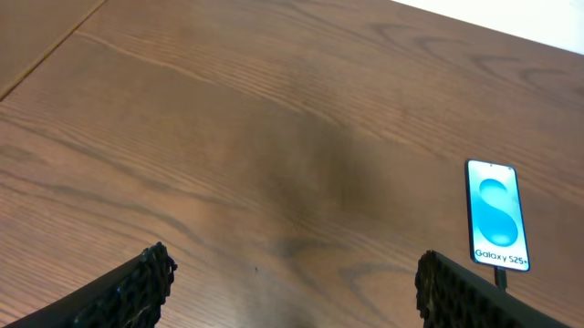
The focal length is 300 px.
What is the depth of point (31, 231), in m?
0.386
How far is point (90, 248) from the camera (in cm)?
38.1
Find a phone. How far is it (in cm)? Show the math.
Position in the image: (497, 238)
Edge pixels: (490, 163), (501, 266)
Apparent size = √((501 − 490)² + (266 − 163)²) = 104 px
Real size ≈ 15.3 cm
Distance from the camera = focal length × real size ÷ apparent size = 300 × 15.3 ÷ 104 = 44.1 cm
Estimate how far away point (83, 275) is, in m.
0.367
